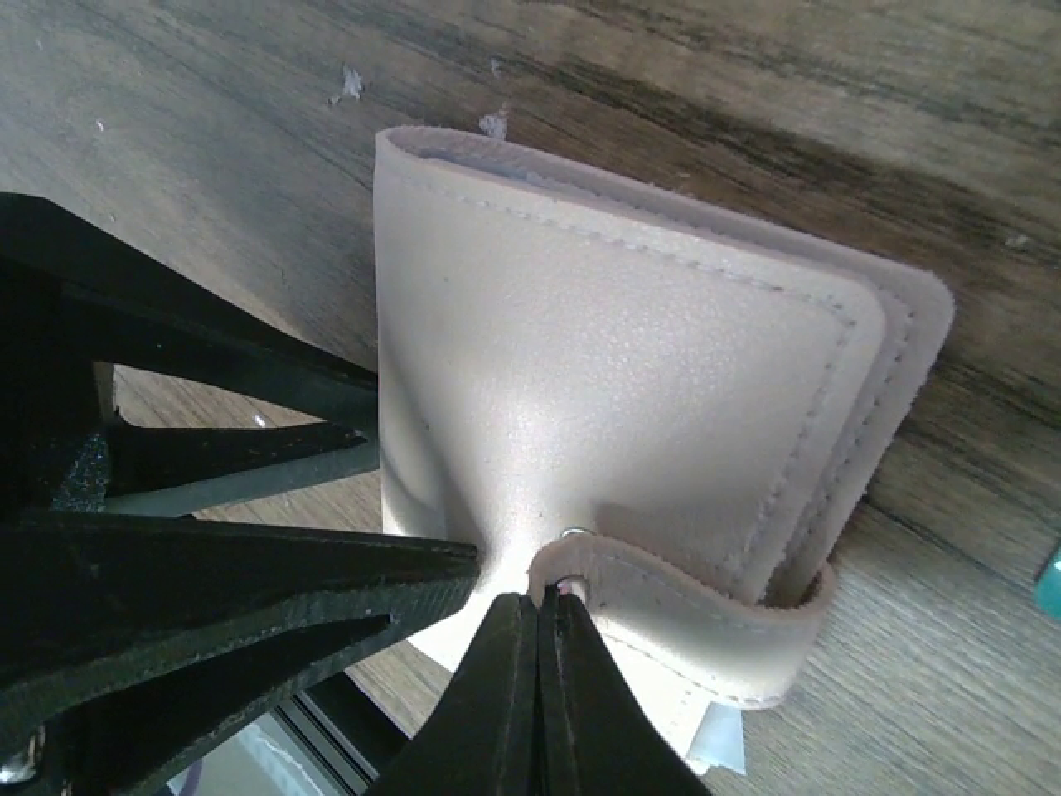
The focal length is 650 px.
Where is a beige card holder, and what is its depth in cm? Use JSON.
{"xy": [639, 365], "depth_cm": 8.1}
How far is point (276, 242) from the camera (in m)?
0.15
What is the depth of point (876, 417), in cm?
7.0
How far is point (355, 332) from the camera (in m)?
0.14
